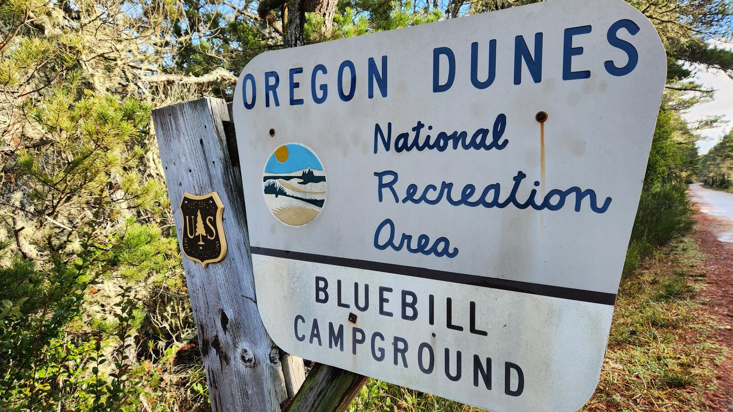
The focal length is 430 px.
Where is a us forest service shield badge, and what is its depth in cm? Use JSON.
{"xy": [203, 228], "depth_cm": 105.5}
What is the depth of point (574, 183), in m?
0.694
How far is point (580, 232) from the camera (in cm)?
69.9
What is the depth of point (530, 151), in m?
0.722
